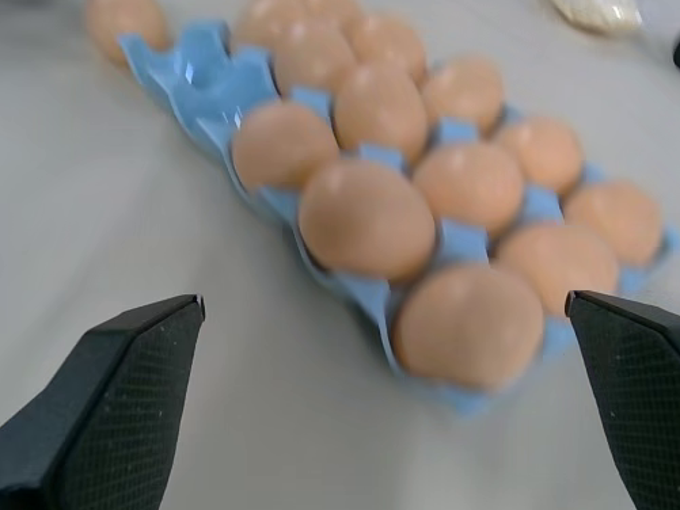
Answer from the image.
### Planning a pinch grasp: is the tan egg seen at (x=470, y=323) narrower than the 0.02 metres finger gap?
no

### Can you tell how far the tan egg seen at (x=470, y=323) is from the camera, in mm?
168 millimetres

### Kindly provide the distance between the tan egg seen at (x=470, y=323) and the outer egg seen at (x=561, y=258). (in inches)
1.7 inches

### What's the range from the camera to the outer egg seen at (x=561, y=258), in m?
0.185 metres

